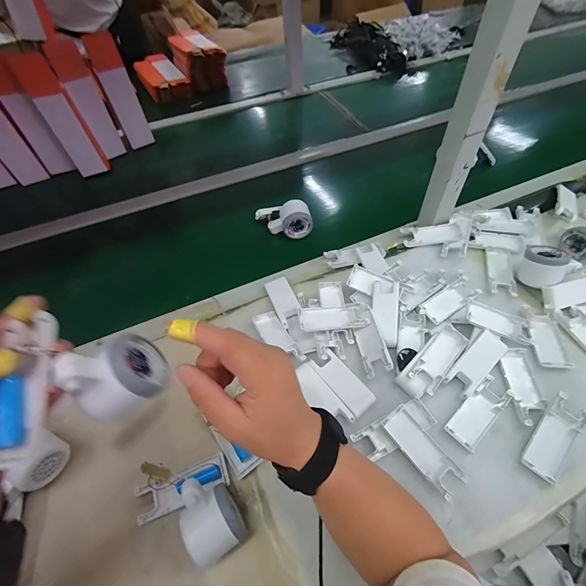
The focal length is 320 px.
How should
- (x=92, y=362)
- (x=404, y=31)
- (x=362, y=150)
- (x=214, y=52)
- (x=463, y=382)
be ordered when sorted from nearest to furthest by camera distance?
(x=92, y=362)
(x=463, y=382)
(x=362, y=150)
(x=214, y=52)
(x=404, y=31)

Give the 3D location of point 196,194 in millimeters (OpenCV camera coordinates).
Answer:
(-214, -218, 717)

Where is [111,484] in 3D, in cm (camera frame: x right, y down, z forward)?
(-21.9, 23.2, 38.8)

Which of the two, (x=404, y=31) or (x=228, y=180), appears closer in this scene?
(x=228, y=180)

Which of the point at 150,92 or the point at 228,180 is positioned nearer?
the point at 228,180

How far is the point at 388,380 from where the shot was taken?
44.4 cm

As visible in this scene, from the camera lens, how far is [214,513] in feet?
1.077

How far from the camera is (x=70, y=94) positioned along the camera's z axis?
664 millimetres

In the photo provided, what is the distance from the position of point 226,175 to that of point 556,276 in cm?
66.0

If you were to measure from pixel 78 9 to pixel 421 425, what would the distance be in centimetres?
133.6

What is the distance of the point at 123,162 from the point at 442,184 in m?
0.748

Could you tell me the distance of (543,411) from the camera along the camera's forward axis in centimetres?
39.5

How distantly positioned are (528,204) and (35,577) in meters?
0.903

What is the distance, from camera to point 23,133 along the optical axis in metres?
0.725

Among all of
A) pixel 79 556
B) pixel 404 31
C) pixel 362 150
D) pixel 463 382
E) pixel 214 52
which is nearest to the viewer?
pixel 79 556

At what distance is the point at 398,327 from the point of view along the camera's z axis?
471mm

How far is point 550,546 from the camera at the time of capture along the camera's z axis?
38.5 cm

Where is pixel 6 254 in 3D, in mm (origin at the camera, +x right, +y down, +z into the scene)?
(-558, -76, 635)

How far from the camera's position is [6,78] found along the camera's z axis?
0.636 meters

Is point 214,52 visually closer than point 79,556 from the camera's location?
No

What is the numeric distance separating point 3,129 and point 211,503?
856mm

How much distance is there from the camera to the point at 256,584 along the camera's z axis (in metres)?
0.334

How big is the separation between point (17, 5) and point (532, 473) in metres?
1.411
